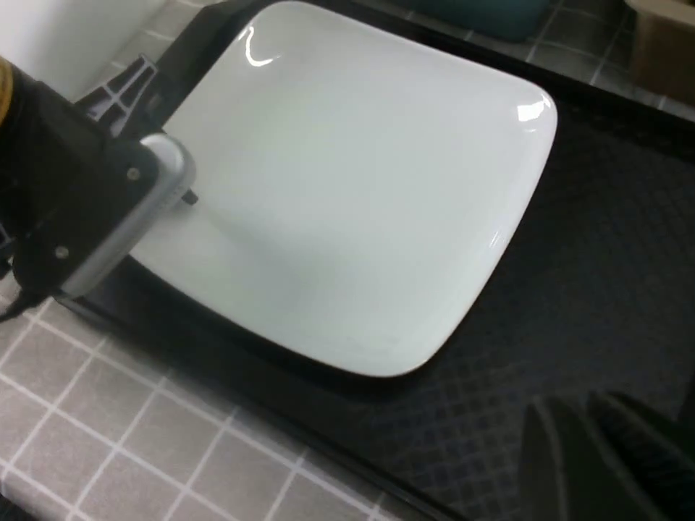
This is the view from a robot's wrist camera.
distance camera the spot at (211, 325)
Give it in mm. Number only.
402
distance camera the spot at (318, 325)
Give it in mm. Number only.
397
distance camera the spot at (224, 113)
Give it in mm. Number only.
473
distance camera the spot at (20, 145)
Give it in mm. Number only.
285
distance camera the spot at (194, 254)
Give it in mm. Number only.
423
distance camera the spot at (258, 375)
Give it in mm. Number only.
386
